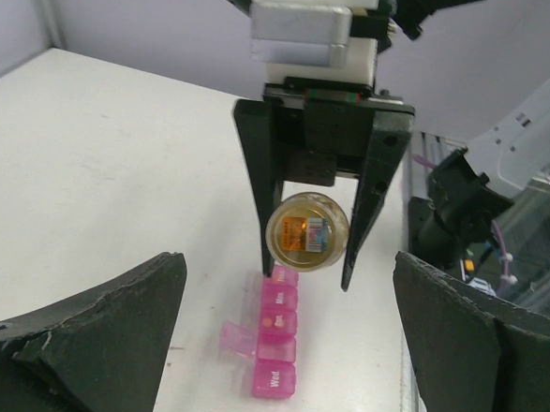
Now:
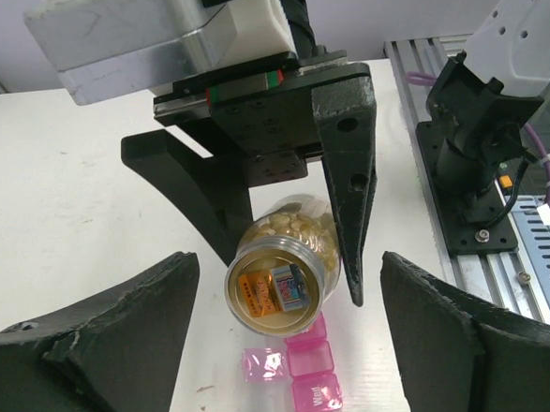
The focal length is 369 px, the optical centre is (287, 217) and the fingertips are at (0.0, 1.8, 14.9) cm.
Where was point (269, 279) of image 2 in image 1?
[304, 225]
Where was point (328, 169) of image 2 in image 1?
[364, 170]
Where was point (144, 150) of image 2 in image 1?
[252, 110]
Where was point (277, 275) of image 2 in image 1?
[311, 223]
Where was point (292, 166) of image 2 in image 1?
[328, 171]
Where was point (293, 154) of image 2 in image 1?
[334, 161]
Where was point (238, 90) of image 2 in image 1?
[328, 96]
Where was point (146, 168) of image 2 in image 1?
[246, 124]
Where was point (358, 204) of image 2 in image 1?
[374, 204]
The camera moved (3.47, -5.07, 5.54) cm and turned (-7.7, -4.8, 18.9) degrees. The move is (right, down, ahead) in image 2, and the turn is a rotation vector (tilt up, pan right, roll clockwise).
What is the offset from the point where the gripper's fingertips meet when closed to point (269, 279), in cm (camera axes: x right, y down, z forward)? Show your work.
In image 1: (304, 225)
Lens distortion: small
Without the rotation = (304, 225) rotated by (7.7, 4.8, -18.9) degrees = (328, 165)
Parallax in y = 165 - 279 = -114 px
Pixels from centre = 165 - 217 = -52 px
Depth = (focal length * move down - pixels from centre * move ahead) / parallax = (369 * (-5.07) - (-52) * 5.54) / (-114) = (-1870.83 - (-288.08)) / (-114) = -1582.75 / (-114) = 13.9 cm
Right of the camera = (x - centre x) * depth / focal length = (269 - 287) * 13.9 / 369 = -0.7 cm
Down from the camera = (y - centre y) * depth / focal length = (279 - 217) * 13.9 / 369 = 2.3 cm
Offset = (right, down, depth) - fingertips = (-0.7, 2.3, 13.9) - (0.0, 1.8, 14.9) = (-0.7, 0.5, -1.0) cm
If I closed now, would that point be between the fingertips? yes
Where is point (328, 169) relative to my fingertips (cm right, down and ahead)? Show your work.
In image 1: (364, 170)
Lens distortion: small
Without the rotation = (364, 170) rotated by (7.7, 4.8, -18.9) degrees = (370, 89)
Parallax in y = 89 - 169 = -80 px
Pixels from centre = 89 - 217 = -128 px
Depth = (focal length * move down - pixels from centre * move ahead) / parallax = (369 * (-5.07) - (-128) * 5.54) / (-80) = (-1870.83 - (-709.12)) / (-80) = -1161.71 / (-80) = 14.5 cm
Right of the camera = (x - centre x) * depth / focal length = (328 - 287) * 14.5 / 369 = 1.6 cm
Down from the camera = (y - centre y) * depth / focal length = (169 - 217) * 14.5 / 369 = -1.9 cm
Offset = (right, down, depth) - fingertips = (1.6, -1.9, 14.5) - (0.0, 1.8, 14.9) = (1.6, -3.7, -0.4) cm
If I closed now, would that point be between the fingertips? no
